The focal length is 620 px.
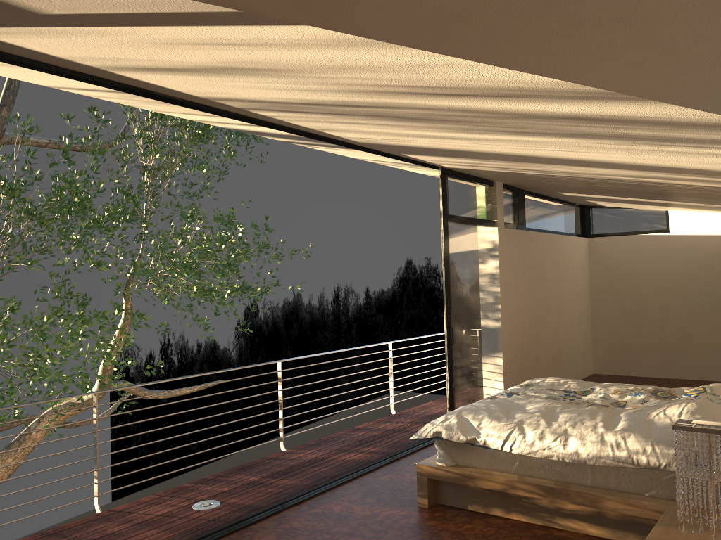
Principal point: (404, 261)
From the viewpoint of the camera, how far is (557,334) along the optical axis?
7.91 m

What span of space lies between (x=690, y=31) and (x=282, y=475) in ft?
13.2

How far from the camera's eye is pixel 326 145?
5.03m

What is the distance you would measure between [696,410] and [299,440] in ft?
108

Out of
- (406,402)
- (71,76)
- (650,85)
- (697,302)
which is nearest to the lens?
(650,85)

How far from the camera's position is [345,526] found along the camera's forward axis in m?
3.66

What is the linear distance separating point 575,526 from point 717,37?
2.67 meters

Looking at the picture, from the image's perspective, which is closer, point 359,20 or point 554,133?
point 359,20

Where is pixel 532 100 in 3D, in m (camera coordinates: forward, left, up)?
(2.63, -0.54, 0.68)

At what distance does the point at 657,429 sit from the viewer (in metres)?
3.31

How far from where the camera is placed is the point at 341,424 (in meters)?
36.7

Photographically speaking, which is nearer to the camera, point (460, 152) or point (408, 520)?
point (408, 520)

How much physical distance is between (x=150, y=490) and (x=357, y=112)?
96.0ft

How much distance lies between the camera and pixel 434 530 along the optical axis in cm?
357

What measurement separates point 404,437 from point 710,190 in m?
3.49

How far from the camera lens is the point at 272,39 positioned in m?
2.11

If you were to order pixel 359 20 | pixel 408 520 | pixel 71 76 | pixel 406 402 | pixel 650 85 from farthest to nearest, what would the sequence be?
pixel 406 402, pixel 408 520, pixel 71 76, pixel 650 85, pixel 359 20

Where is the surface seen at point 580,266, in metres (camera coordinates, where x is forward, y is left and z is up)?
(8.76, -2.48, -0.09)

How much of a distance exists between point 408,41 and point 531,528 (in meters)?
2.81

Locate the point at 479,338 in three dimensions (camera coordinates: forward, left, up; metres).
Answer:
(6.26, -0.76, -0.78)

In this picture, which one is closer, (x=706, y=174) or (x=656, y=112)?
(x=656, y=112)

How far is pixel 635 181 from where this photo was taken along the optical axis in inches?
211

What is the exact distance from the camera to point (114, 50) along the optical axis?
2483 mm
